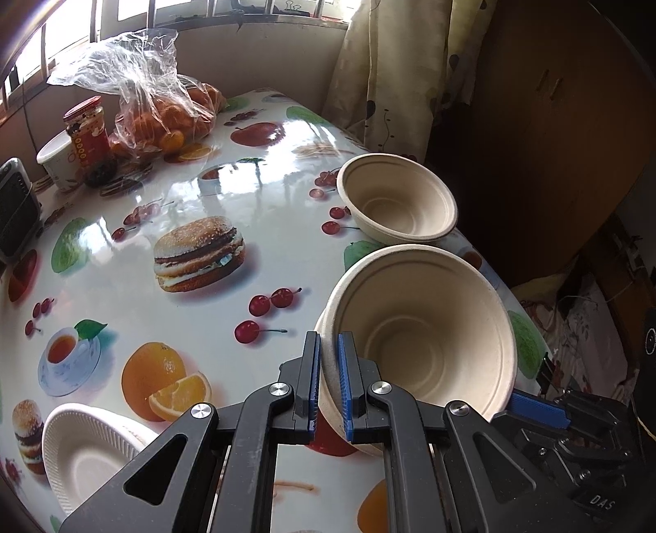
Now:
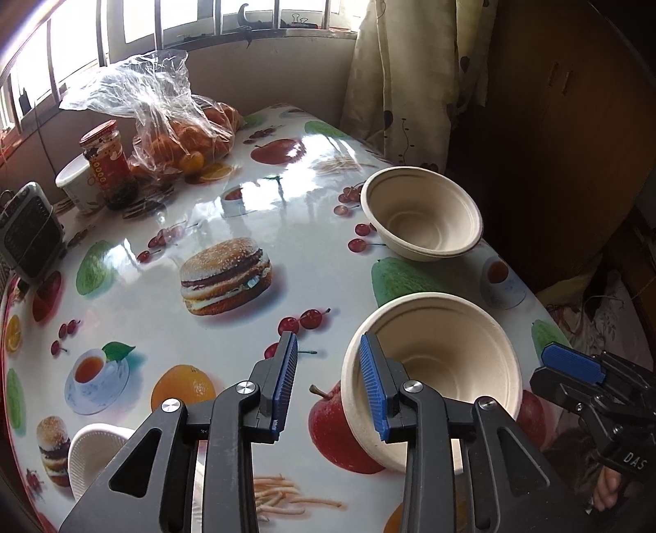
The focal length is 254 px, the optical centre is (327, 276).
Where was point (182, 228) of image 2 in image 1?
[158, 205]
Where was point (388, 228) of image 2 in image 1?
[363, 211]
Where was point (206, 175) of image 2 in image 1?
[184, 155]
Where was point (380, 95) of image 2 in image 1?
[365, 86]
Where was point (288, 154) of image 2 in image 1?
[268, 137]
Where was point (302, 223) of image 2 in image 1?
[277, 205]
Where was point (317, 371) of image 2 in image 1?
[286, 350]
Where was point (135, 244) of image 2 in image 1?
[111, 222]
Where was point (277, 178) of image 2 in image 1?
[255, 160]
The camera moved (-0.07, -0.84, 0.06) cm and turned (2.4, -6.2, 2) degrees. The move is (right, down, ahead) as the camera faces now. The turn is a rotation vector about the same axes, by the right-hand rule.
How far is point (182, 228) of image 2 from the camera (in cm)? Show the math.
Match in image 1: (158, 205)
Lens distortion: too large to triangulate
Estimated depth ≈ 26.8 cm
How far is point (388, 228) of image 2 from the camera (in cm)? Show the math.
Match in image 1: (363, 211)
Lens distortion: small
Corrected for the turn = (363, 211) rotated by (-2.4, 6.2, -2) degrees = (389, 219)
Parallax in y = 219 - 228 = -9 px, too small to triangulate
Estimated depth ≈ 27.8 cm
